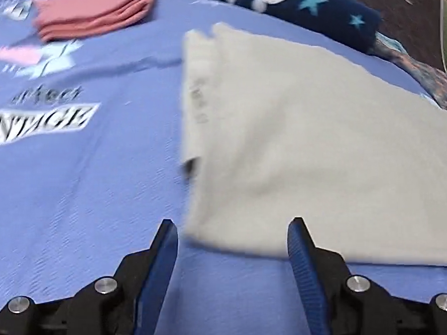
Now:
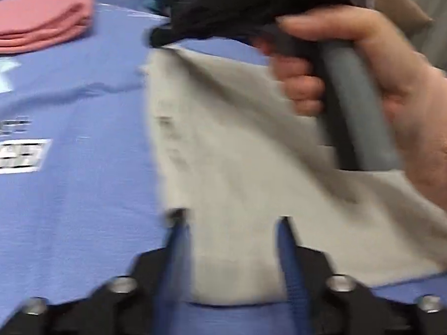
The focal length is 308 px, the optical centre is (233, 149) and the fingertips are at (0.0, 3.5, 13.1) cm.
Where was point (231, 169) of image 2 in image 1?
[258, 136]
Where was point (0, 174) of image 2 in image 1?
[51, 133]
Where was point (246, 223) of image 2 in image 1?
[268, 189]
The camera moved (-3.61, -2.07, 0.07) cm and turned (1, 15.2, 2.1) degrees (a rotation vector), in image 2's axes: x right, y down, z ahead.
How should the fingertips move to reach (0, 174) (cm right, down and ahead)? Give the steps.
Same point in image 1: (51, 133)
Lens distortion: too large to triangulate
Estimated depth: about 17.5 cm
Right of the camera: about -16.9 cm
Down from the camera: about 1.8 cm
Offset = (right, down, depth) - fingertips = (-16.9, 1.8, 17.5) - (0.0, 3.5, 13.1) = (-16.9, -1.7, 4.4) cm
Between the fingers? no
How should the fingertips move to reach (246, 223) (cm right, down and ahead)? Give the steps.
Same point in image 1: (268, 189)
Lens distortion: small
With the camera's turn undone = (268, 189) rotated by (-1, -15.2, -2.1) degrees = (187, 195)
Disparity in x = 187 - 246 = -59 px
Pixels from centre = 187 - 233 = -46 px
Depth = (focal length * move right - pixels from centre * move ahead) / disparity = (308 * (-3.61) - (-46) * 0.07) / (-59) = (-1111.88 - (-3.22)) / (-59) = -1108.66 / (-59) = 18.8 cm
Right of the camera = (x - centre x) * depth / focal length = (246 - 233) * 18.8 / 308 = 0.8 cm
Down from the camera = (y - centre y) * depth / focal length = (223 - 149) * 18.8 / 308 = 4.5 cm
Offset = (right, down, depth) - fingertips = (0.8, 4.5, 18.8) - (0.0, 3.5, 13.1) = (0.8, 1.0, 5.7) cm
Between the fingers? no
